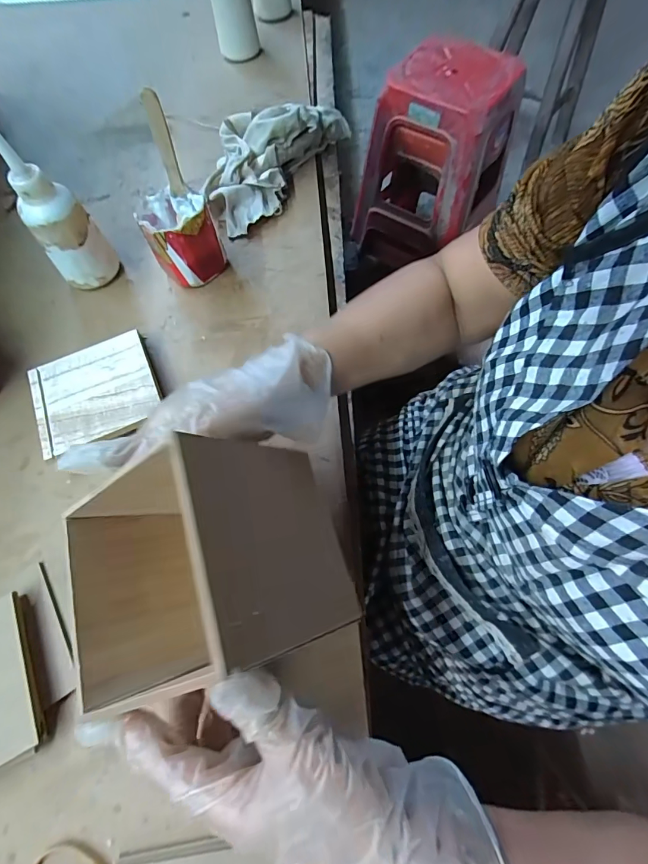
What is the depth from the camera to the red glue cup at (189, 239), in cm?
43.9
